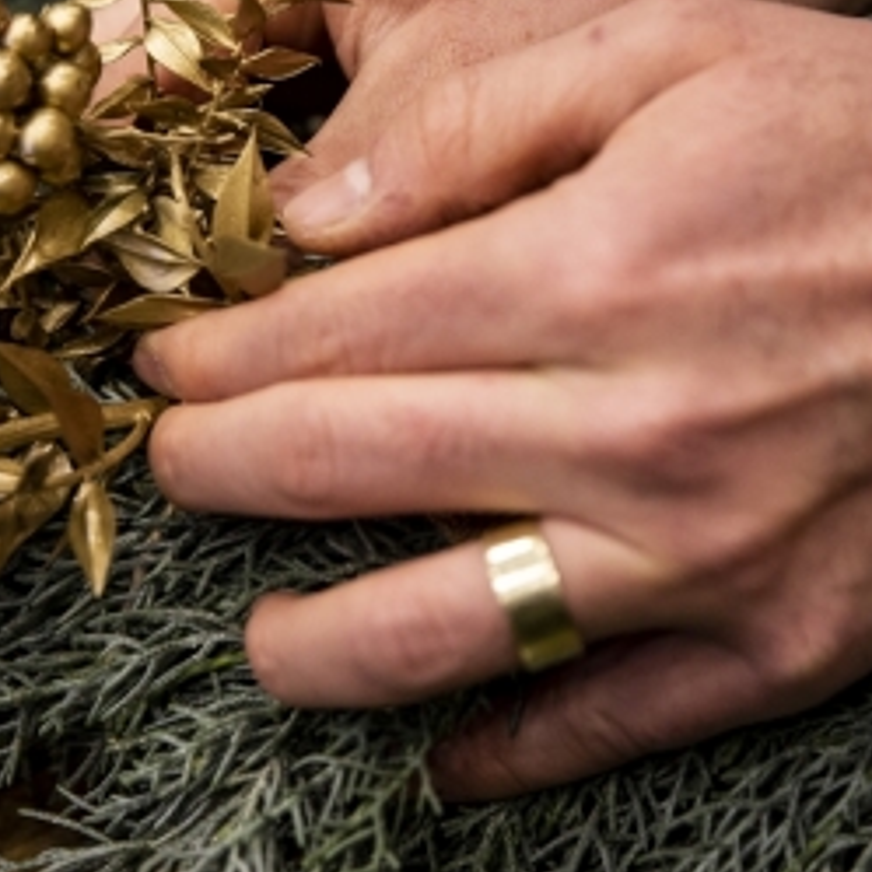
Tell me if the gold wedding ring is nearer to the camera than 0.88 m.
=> Yes
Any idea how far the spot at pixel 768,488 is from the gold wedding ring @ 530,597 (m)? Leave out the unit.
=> 0.040
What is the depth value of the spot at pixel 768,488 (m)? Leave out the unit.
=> 0.406
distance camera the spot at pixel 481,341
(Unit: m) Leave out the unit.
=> 0.414
